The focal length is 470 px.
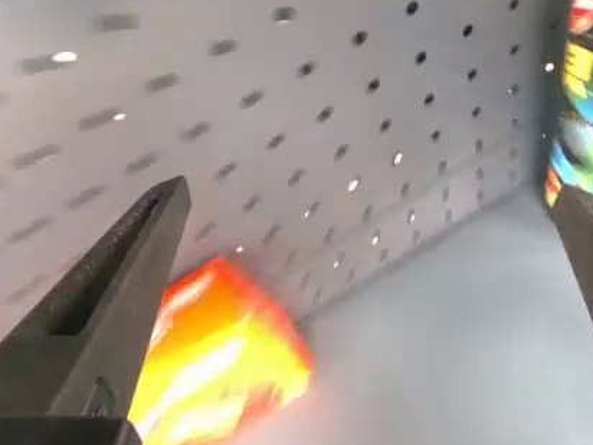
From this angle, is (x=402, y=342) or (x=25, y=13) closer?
(x=25, y=13)

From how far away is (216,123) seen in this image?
19.2cm

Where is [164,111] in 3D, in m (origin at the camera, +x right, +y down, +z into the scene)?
(-0.048, -0.041, 0.180)

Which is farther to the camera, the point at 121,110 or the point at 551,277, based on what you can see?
the point at 551,277

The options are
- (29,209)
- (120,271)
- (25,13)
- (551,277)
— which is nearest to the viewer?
(120,271)

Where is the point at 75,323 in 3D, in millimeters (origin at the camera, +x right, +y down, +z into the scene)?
(-39, 18, 87)

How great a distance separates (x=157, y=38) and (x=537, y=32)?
179 millimetres

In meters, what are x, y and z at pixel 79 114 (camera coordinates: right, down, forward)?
(-0.074, -0.037, 0.169)

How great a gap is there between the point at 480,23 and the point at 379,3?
0.056m

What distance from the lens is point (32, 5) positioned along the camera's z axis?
0.142m

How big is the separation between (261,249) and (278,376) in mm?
70

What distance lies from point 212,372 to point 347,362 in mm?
96

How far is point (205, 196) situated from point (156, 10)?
0.267 ft

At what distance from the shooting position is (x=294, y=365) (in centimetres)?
25.9

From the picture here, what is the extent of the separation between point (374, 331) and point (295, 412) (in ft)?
0.219

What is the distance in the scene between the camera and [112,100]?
170mm

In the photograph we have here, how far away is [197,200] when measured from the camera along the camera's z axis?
0.703ft

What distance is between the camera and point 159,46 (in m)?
0.164

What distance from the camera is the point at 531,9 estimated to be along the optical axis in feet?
0.697

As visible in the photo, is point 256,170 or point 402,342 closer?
point 256,170

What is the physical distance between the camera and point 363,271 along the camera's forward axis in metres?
0.300

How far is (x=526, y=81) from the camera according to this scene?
243mm

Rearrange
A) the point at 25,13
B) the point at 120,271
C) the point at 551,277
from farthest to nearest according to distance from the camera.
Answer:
the point at 551,277 → the point at 25,13 → the point at 120,271
